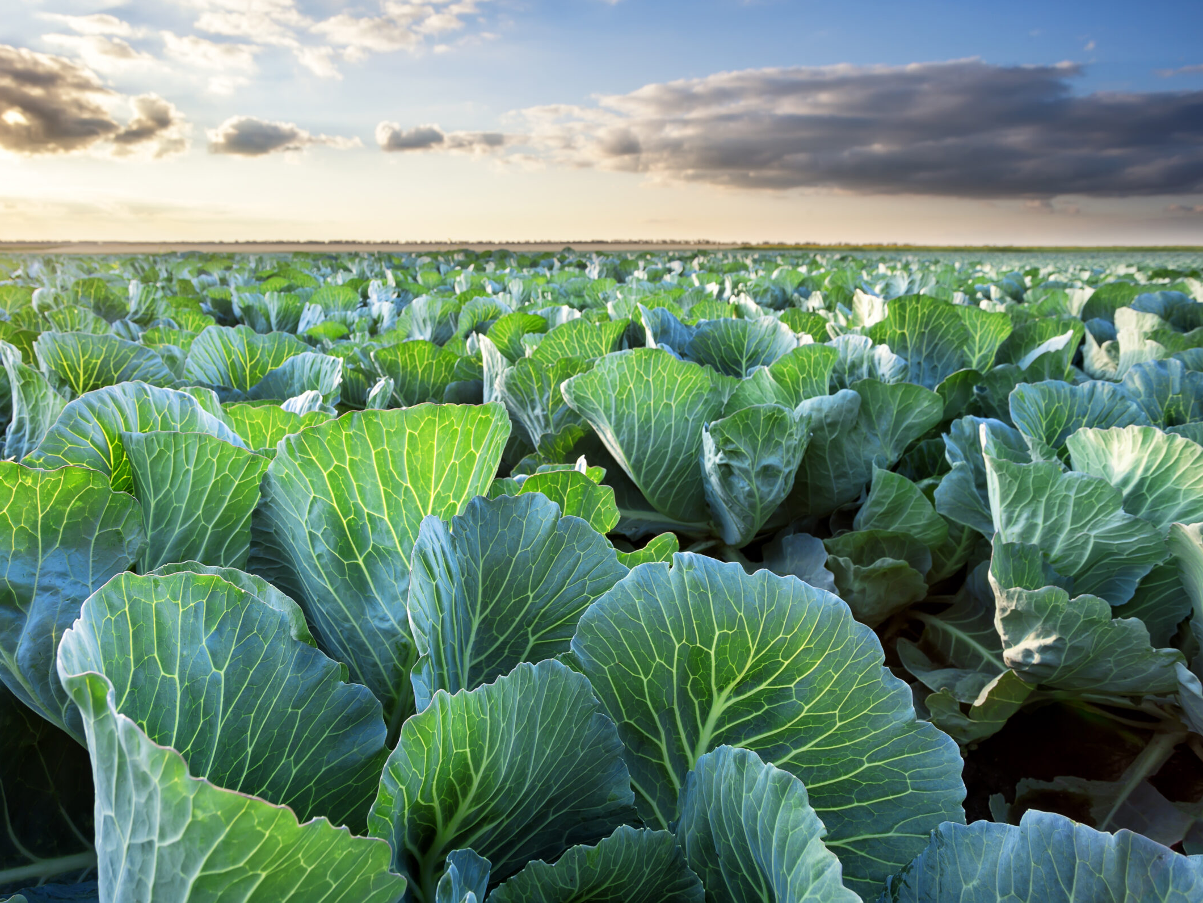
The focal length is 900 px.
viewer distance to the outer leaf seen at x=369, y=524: 83.6 cm
